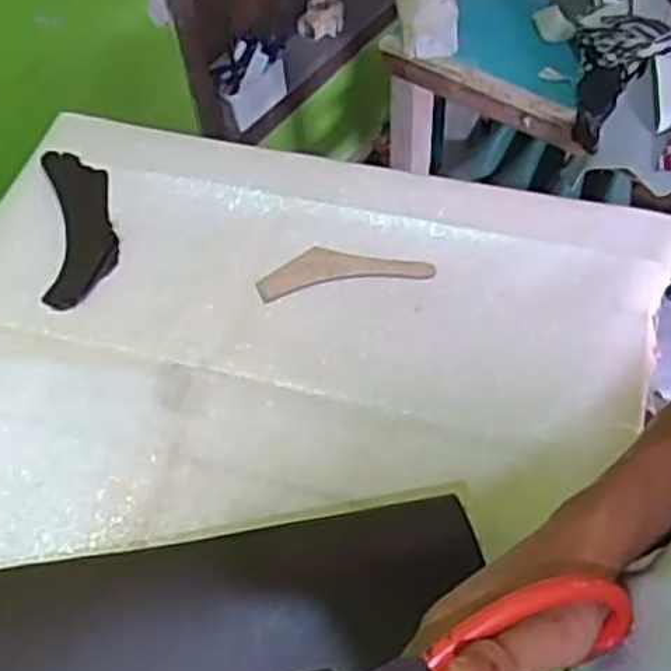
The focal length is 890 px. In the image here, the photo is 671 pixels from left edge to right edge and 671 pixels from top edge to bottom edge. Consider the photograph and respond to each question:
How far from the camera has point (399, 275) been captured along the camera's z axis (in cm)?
77.1

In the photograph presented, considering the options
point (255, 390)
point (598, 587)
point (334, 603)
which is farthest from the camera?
point (255, 390)

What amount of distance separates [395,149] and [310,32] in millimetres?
492

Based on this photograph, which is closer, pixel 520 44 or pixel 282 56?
pixel 520 44

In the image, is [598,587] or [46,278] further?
[46,278]

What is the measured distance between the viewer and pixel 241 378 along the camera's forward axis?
0.732 m

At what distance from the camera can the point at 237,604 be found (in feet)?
1.977

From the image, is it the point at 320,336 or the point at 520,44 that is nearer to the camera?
the point at 320,336

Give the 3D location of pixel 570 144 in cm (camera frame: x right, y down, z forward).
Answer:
(28.5, -23.0, 105.0)

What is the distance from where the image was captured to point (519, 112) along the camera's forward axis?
106.4 cm

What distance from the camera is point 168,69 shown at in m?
1.339

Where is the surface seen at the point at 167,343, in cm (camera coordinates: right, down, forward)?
(-14.1, 0.6, 75.5)

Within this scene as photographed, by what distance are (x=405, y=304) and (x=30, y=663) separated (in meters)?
0.384

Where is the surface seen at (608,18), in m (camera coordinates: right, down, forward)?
(0.331, -0.384, 1.043)

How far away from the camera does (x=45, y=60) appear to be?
3.814 feet

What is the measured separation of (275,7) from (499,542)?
3.991 feet

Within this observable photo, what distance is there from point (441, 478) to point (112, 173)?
43.1 cm

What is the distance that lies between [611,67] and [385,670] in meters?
0.847

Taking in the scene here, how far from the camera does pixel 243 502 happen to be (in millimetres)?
673

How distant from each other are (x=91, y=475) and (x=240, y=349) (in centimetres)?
15.2

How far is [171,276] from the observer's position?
0.789 m

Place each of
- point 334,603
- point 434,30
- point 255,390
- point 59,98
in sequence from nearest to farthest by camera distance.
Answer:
point 334,603 < point 255,390 < point 434,30 < point 59,98

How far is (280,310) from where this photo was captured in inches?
30.09
